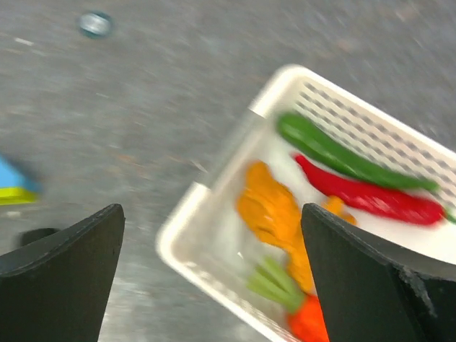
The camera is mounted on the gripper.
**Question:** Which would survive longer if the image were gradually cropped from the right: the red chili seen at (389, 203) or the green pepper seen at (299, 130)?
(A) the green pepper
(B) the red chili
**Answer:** (A)

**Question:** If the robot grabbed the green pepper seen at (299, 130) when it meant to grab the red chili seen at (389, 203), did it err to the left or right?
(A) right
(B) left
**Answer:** (B)

